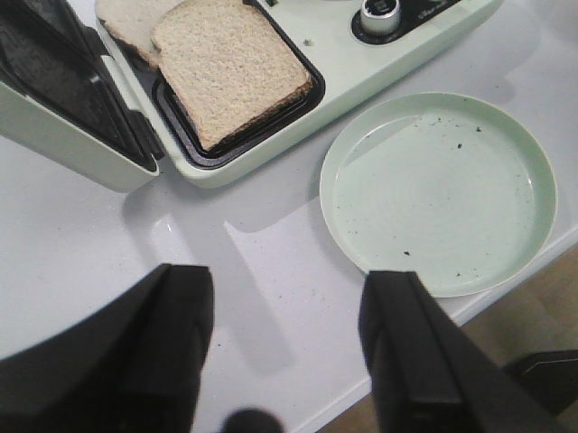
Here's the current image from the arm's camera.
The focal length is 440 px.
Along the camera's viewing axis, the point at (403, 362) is 3.2 inches out.
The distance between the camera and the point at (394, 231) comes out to 14.6 inches.
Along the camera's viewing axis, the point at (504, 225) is 14.0 inches out.
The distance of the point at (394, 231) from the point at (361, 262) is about 1.6 inches.
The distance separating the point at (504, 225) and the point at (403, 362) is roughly 12.3 inches.
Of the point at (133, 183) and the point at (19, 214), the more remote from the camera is the point at (19, 214).
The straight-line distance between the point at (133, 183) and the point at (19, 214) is 8.4 inches.
